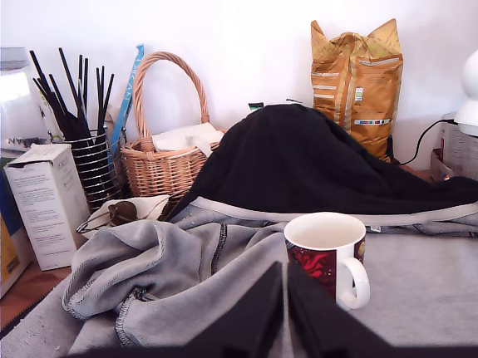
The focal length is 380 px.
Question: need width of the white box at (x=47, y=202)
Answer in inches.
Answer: About 3.9 inches.

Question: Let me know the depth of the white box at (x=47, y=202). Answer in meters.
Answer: About 0.489 meters.

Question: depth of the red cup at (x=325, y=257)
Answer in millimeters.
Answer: About 361 millimeters.

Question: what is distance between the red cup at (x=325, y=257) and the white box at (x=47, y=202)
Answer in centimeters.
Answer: About 36.7 centimeters.

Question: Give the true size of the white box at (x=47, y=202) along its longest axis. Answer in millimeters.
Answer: About 177 millimeters.

